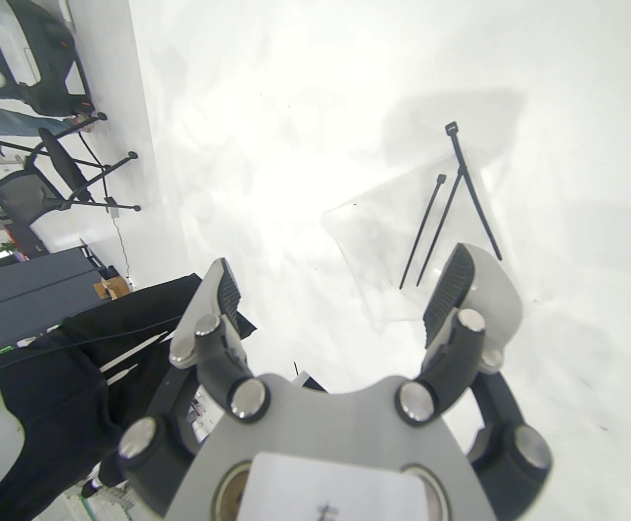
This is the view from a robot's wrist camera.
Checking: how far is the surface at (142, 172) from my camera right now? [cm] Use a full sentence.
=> The distance from the camera to the surface at (142, 172) is 197.5cm.
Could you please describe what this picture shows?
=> A two-fingered gripper is held over a white surface where a few black cable ties lie on a clear plastic bag or sheet, with a person in dark clothing and some chairs off to the left.
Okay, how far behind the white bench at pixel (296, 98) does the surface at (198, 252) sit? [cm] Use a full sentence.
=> How much farther the surface at (198, 252) is than the white bench at pixel (296, 98) from the camera: 18.7cm.
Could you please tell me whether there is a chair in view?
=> Yes, there is.
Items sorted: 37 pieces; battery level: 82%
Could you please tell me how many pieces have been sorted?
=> 37 pieces
